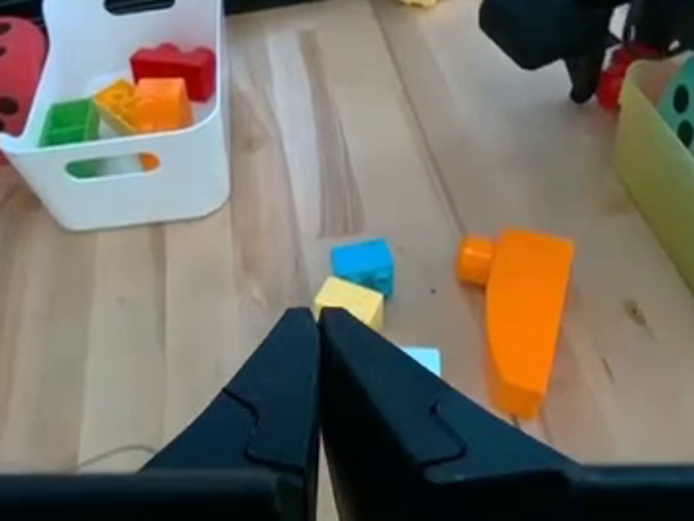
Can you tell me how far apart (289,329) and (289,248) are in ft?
1.01

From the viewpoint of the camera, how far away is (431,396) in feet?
0.25

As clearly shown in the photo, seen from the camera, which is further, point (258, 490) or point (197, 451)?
point (197, 451)

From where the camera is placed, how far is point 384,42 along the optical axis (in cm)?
53.4

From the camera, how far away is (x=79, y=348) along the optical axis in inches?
14.10

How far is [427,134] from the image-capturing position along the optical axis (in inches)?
18.18

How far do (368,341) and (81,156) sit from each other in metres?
0.32

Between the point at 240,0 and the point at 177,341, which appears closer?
the point at 177,341

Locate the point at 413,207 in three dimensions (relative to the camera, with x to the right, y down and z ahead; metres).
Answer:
(0.041, -0.035, 0.420)

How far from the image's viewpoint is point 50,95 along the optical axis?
0.44 m

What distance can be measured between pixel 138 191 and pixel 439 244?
0.19 meters

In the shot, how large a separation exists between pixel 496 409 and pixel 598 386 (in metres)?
0.05

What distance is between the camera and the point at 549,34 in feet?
1.26

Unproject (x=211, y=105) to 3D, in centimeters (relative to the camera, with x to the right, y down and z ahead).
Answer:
(-10.4, -11.8, 47.4)

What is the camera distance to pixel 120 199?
15.42 inches

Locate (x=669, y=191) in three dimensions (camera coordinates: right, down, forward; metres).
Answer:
(0.176, -0.039, 0.376)

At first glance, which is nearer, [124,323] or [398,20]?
[124,323]

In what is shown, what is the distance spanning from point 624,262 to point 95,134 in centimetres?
34.9

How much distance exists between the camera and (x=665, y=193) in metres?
0.38

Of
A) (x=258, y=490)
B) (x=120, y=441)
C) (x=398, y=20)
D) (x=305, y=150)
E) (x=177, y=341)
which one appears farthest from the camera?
(x=398, y=20)

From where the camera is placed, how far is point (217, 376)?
34.8 centimetres

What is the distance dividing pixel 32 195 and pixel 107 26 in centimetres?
15.8

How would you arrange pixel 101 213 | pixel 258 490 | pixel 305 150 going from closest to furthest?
pixel 258 490, pixel 101 213, pixel 305 150
